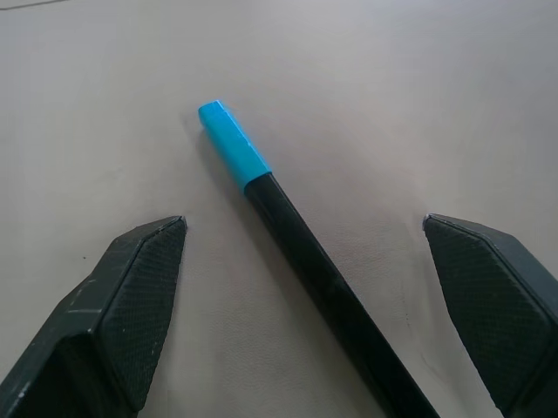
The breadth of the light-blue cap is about 1 cm.
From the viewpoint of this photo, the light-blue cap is 11 cm away.
